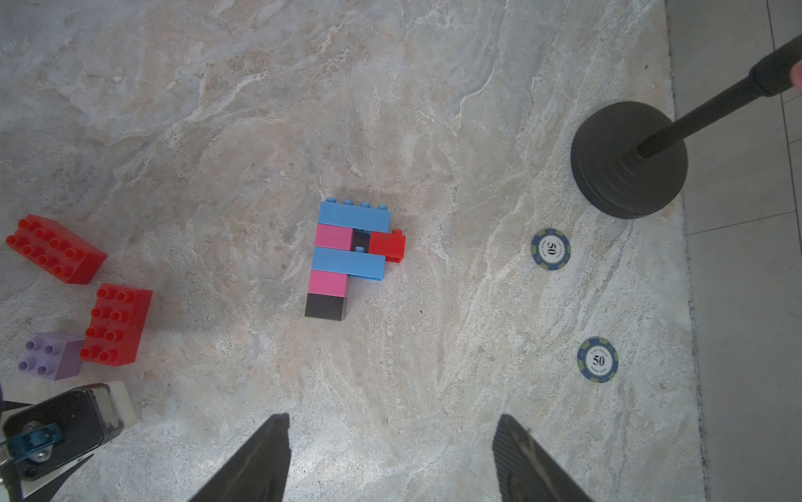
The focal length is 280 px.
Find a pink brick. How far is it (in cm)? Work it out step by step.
Position in the image: (327, 283)
Endpoints: (309, 281), (346, 286)
Span in pixels = sqrt((346 - 309)**2 + (286 - 281)**2) = 37 px
Physical span ~ 3.2 cm
Distance from the camera = focal length * physical span / span in pixels = 280 * 3.2 / 37 = 24.2 cm
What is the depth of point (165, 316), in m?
0.267
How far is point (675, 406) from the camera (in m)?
0.278
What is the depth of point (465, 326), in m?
0.278
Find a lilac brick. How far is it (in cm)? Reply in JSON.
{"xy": [59, 349], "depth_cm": 24.2}
